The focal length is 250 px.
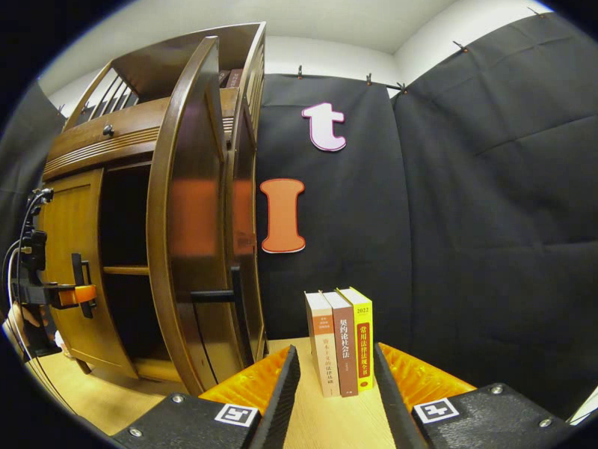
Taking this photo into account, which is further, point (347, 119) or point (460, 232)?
point (347, 119)

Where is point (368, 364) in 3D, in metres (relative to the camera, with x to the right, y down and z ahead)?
(0.158, 0.386, 0.472)

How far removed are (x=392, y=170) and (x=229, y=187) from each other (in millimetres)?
893

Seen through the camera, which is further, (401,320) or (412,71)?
(412,71)

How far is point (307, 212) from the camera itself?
103.7 cm

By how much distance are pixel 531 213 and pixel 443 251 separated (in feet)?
1.417

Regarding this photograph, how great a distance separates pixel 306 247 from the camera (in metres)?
1.025

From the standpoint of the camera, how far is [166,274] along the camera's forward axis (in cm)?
10.9

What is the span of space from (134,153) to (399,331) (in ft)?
4.097

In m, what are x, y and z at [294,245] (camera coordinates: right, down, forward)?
(-0.022, 0.099, 1.023)

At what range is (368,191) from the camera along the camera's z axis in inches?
41.58

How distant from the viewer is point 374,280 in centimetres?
101.2

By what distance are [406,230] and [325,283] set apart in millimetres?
469

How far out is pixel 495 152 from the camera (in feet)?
2.053

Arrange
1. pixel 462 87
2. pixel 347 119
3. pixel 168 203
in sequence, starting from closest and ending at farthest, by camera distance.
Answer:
pixel 168 203 < pixel 462 87 < pixel 347 119

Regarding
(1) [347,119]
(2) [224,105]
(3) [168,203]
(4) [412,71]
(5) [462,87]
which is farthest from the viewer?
(4) [412,71]

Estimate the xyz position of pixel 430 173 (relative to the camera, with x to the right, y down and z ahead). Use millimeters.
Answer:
(592, -275, 952)

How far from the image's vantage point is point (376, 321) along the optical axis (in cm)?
98.8

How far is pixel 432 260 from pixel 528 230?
472mm

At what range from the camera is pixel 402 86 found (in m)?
1.167

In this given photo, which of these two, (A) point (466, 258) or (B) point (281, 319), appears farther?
(B) point (281, 319)

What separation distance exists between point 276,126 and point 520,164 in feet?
3.416

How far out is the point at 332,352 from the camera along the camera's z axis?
465 mm
